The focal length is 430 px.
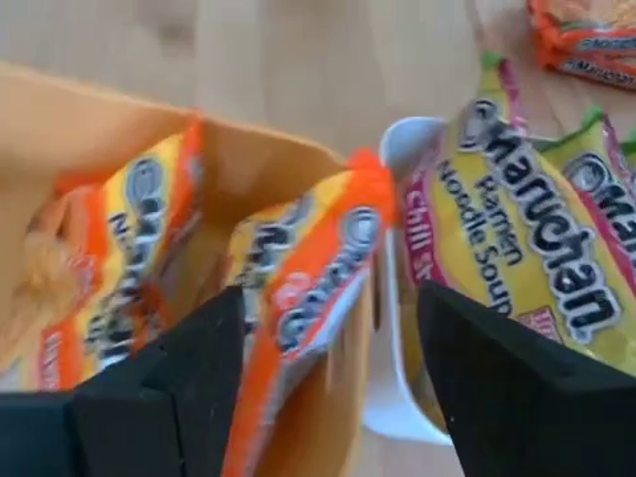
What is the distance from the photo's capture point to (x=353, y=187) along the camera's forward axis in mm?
152

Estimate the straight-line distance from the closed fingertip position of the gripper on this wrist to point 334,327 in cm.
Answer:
5.4

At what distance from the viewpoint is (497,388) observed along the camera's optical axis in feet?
0.25

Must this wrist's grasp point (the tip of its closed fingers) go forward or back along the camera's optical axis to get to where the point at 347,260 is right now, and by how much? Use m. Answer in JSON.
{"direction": "forward", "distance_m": 0.043}

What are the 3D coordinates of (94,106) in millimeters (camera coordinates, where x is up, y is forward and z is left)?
(54, 170, 91)

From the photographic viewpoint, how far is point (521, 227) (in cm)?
15.7

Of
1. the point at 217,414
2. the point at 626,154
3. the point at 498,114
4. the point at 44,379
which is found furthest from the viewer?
the point at 626,154

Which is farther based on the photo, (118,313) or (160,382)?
(118,313)

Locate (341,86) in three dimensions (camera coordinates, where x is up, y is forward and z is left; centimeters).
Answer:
(11.0, 31.8, -1.6)

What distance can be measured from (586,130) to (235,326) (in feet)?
0.60

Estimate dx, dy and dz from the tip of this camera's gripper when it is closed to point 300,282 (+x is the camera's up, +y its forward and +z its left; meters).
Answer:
(0.003, 0.040, 0.009)

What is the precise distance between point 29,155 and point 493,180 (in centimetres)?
20.1

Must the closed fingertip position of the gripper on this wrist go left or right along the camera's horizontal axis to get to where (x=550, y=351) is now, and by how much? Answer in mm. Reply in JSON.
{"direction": "right", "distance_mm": 36}

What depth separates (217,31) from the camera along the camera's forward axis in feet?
1.04

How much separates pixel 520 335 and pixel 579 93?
1.245ft

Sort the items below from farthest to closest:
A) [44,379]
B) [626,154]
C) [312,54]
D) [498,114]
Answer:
[312,54] > [626,154] > [498,114] > [44,379]

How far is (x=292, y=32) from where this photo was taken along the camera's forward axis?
0.33 metres

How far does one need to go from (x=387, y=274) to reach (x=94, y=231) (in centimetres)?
11.4

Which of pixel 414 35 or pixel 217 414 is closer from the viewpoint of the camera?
pixel 217 414

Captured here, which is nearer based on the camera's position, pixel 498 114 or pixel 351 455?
pixel 351 455

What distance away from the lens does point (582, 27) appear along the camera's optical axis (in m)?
0.35

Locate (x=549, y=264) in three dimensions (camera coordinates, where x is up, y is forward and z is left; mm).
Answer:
(-8, 146, -74)

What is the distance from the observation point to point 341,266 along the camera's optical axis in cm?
15.2

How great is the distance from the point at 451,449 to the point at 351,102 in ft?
0.74

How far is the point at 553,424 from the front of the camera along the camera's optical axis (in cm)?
6.4

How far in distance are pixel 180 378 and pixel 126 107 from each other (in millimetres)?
141

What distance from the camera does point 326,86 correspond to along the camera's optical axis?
315 millimetres
